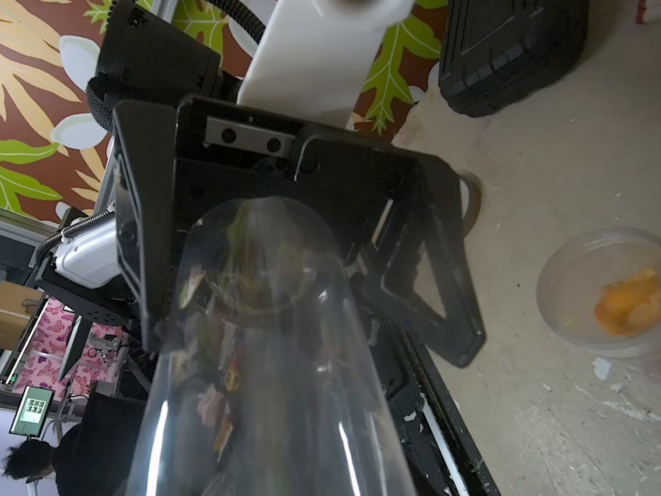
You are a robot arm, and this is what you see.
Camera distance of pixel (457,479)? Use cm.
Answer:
The camera is 37.1 cm from pixel (457,479).
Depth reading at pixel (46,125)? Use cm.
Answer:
Around 53.1 cm.
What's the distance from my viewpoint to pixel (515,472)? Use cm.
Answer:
I'd estimate 33.6 cm.
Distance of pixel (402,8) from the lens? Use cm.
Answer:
Maybe 13.1 cm.
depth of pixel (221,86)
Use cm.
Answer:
21.0 cm from the camera.
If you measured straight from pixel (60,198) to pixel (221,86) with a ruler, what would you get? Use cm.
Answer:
Somewhere around 57.7 cm.
